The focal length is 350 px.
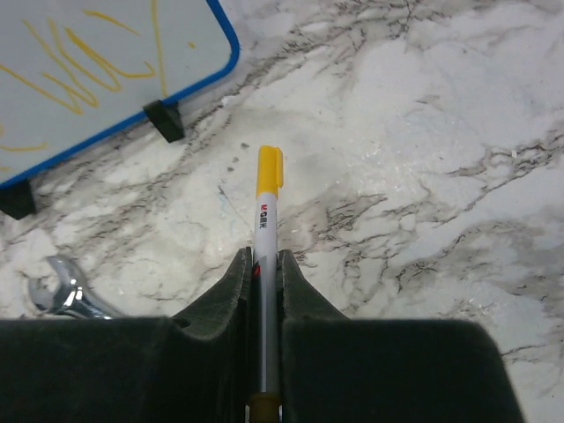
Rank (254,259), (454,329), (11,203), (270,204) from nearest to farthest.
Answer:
1. (454,329)
2. (254,259)
3. (270,204)
4. (11,203)

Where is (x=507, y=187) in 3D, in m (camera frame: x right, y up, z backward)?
(0.133, 0.016, -0.204)

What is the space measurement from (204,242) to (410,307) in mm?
143

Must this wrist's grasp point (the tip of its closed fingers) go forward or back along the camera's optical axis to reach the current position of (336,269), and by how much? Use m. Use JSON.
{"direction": "forward", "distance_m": 0.073}

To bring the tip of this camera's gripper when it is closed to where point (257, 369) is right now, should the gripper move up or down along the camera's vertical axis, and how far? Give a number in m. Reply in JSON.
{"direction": "down", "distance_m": 0.024}

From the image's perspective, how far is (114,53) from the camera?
0.647 feet

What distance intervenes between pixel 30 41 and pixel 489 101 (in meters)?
0.263

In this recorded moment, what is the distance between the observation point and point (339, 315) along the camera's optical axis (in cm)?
8.1

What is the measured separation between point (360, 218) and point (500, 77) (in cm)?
12.1

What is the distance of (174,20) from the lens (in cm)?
19.0

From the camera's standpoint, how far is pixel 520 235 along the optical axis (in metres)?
0.201

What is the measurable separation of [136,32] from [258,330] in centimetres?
17.7

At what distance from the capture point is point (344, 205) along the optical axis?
224mm

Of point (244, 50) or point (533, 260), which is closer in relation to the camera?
point (533, 260)

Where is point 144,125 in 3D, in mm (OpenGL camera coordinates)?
(-107, 67, -260)

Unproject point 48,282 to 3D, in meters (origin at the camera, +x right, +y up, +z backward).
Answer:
(-0.186, -0.054, -0.269)

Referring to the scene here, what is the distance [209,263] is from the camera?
0.241 m

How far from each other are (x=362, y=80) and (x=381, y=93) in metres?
0.015

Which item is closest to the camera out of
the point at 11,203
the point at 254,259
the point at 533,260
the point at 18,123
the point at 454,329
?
the point at 454,329

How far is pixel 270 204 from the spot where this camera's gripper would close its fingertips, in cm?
2.7

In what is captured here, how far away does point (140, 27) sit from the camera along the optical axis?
0.620 feet

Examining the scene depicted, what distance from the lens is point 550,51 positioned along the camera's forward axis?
0.205m

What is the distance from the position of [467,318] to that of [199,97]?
231mm

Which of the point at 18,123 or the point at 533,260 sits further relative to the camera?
the point at 18,123

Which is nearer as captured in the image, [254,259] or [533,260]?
[254,259]

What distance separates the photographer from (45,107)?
21.5 centimetres

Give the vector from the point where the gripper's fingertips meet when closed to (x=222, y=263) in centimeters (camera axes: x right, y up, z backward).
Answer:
(-3.7, -1.5, -9.0)
